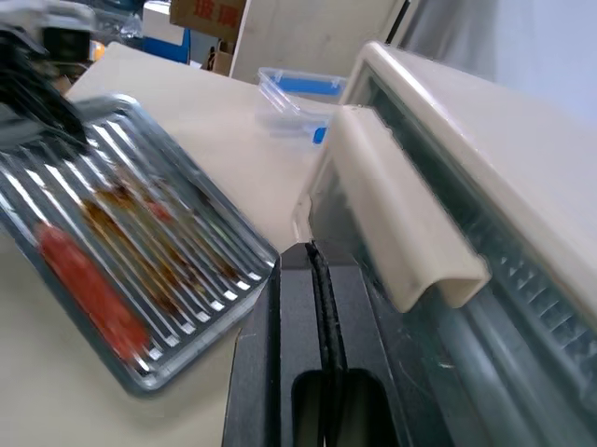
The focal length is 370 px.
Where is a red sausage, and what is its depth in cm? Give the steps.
Pixel: (121, 328)
Edge pixels: (76, 299), (104, 277)
Size in pixels = √((104 - 76)² + (299 - 277)²) = 36 px
Real size ≈ 2.3 cm
Distance = focal length × real size / size in pixels = 370 × 2.3 / 36 = 23.6 cm
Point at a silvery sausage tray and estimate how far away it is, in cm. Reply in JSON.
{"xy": [185, 264], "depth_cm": 29.7}
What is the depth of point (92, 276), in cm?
25.6
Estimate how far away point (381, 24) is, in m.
0.828
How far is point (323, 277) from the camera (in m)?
0.074
